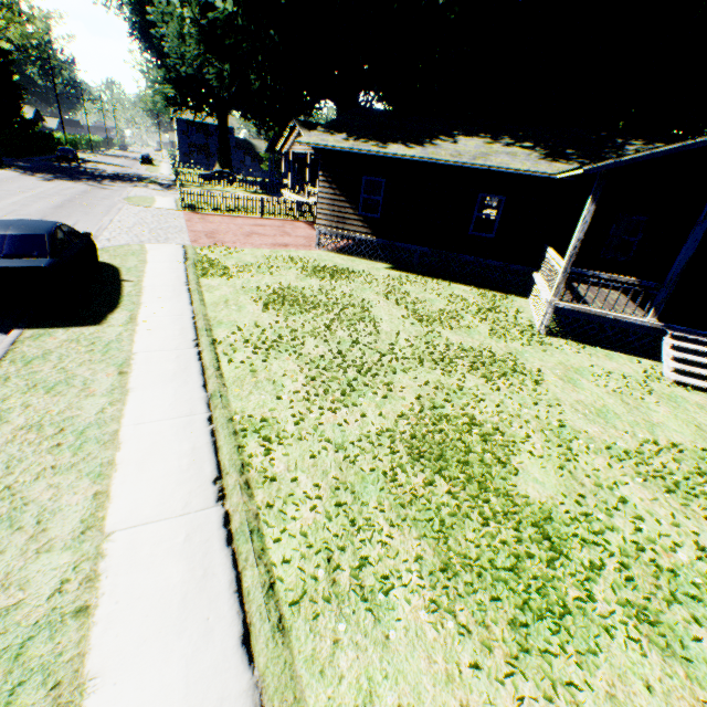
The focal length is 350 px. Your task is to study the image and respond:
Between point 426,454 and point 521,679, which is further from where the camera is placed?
point 426,454

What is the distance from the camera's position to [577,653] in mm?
3289

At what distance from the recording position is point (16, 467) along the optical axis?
13.7ft

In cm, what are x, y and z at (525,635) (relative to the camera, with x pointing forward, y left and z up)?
(335, -163, -267)

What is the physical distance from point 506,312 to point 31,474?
12707 millimetres

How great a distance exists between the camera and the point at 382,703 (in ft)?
9.21

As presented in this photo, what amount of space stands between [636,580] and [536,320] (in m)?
8.98

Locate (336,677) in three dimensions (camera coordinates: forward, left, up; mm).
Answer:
(2910, 141, -2669)

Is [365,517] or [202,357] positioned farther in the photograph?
[202,357]

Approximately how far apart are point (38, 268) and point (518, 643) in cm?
989

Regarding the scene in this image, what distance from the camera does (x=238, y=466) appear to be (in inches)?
183

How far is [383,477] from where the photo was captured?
4.89 metres

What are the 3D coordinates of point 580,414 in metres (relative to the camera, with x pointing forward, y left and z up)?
(7.01, -4.50, -1.22)

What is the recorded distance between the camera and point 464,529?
4.27m

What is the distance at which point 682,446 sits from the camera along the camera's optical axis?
6473 millimetres

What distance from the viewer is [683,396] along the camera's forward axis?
8320 mm

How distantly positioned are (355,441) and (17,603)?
12.7 feet

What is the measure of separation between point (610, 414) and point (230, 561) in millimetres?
7425

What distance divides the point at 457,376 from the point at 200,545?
588 centimetres

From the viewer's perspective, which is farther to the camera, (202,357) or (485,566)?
(202,357)

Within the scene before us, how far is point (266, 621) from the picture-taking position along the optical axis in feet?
10.2

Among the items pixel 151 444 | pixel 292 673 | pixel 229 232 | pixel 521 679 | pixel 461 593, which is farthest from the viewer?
pixel 229 232

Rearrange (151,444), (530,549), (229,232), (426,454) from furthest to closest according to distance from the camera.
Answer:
(229,232) > (426,454) > (151,444) > (530,549)
